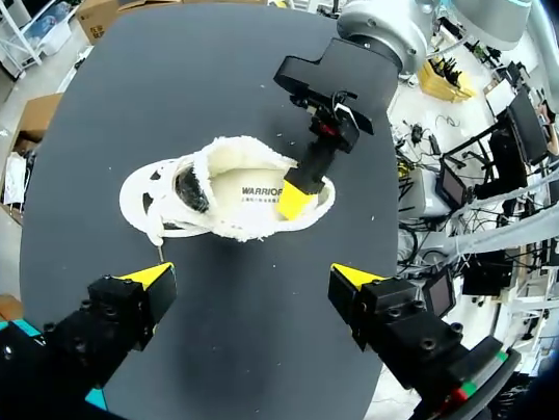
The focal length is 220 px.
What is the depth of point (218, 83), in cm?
33.7
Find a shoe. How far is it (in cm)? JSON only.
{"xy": [220, 189], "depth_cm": 26.7}
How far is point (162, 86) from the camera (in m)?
0.329
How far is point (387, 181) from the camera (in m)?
0.315
